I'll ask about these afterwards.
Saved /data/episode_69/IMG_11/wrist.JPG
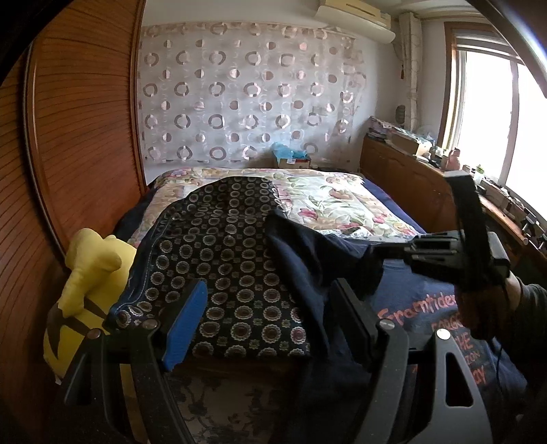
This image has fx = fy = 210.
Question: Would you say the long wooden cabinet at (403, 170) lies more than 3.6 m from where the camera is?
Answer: Nope.

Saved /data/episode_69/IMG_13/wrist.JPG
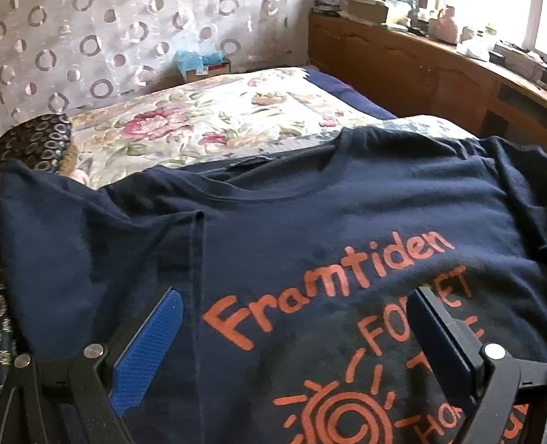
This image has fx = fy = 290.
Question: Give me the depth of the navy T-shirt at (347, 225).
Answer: Approx. 0.22 m.

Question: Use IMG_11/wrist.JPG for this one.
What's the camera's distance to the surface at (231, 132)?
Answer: Approx. 1.77 m.

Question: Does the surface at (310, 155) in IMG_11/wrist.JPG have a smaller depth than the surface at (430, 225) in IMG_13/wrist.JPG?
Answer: Nope.

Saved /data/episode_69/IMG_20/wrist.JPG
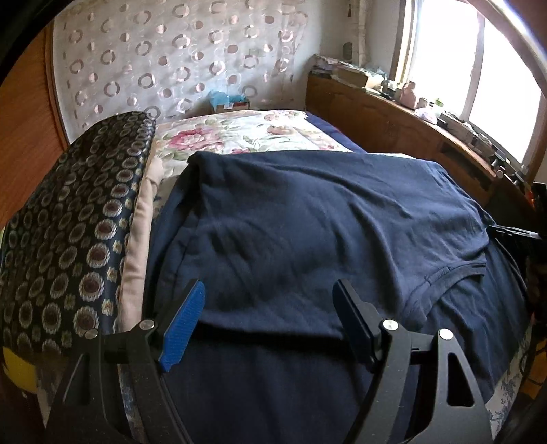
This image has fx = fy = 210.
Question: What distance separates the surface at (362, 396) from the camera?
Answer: Approx. 0.10 m.

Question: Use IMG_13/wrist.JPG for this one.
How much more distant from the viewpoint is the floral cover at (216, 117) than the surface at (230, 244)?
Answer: Approx. 0.75 m.

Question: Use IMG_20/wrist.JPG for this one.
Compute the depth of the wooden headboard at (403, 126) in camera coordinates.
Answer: Approx. 1.09 m.

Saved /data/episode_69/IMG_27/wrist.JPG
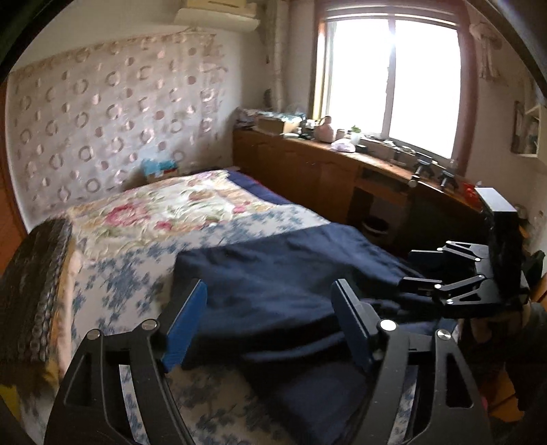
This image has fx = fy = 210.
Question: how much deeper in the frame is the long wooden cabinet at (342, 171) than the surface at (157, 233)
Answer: Approx. 0.59 m.

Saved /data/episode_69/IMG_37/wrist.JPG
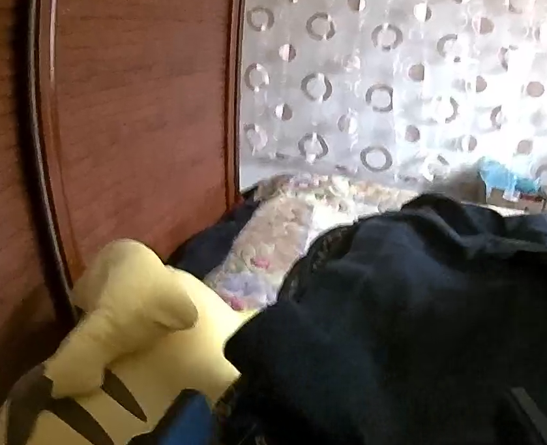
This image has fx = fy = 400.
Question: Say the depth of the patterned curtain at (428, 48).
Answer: Approx. 1.67 m.

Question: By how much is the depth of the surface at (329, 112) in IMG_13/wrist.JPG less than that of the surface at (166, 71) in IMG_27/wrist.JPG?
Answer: 0.33 m.

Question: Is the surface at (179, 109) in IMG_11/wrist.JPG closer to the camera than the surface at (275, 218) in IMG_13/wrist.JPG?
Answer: Nope.

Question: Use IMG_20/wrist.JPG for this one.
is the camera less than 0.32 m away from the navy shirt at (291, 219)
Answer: Yep.

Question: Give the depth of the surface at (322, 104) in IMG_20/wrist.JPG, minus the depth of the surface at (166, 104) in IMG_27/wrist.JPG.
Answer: 0.24 m.

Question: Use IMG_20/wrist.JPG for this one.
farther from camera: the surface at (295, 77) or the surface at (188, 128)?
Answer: The surface at (295, 77).

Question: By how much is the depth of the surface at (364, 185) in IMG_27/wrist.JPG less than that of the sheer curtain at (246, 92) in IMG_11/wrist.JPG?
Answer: 0.29 m.

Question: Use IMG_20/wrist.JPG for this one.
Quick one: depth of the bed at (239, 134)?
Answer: Approx. 0.97 m.

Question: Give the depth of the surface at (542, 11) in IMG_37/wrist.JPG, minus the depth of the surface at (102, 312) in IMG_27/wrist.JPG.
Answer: 1.20 m.

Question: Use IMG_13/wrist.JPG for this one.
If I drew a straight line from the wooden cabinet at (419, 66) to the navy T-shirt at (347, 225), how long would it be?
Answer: Approx. 1.45 m.

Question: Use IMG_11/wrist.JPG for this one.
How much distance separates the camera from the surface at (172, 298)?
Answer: Approx. 0.17 m.

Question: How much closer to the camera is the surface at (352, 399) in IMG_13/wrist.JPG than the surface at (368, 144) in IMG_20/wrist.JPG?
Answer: 1.29 m.

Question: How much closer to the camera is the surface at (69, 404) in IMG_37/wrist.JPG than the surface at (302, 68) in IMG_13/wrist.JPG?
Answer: 1.04 m.

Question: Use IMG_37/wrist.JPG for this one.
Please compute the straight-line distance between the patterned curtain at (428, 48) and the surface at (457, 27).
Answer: Approx. 0.18 m.

